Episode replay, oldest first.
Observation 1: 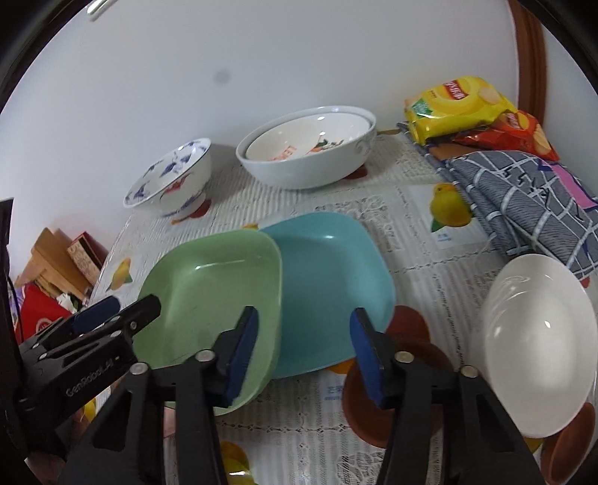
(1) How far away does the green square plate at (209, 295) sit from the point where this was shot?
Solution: 7.2 in
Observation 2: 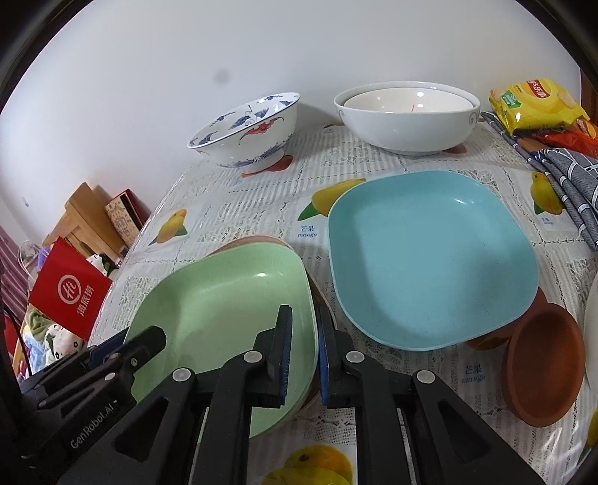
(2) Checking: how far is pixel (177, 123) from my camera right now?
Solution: 15.2 in
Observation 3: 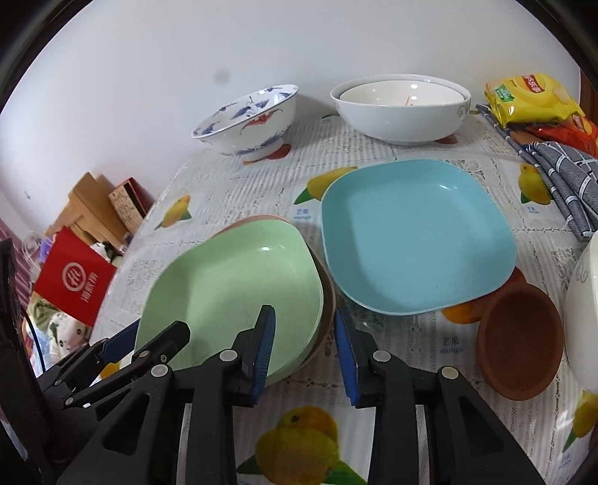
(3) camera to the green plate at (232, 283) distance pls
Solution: 7.4 in
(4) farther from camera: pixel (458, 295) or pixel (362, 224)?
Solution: pixel (362, 224)
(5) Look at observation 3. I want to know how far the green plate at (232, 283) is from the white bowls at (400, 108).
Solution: 9.1 in
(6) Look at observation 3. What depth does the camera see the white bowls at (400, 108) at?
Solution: 7.2 in
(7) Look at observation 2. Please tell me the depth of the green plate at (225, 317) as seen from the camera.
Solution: 6.2 in
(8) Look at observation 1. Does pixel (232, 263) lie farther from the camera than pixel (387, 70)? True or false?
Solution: false
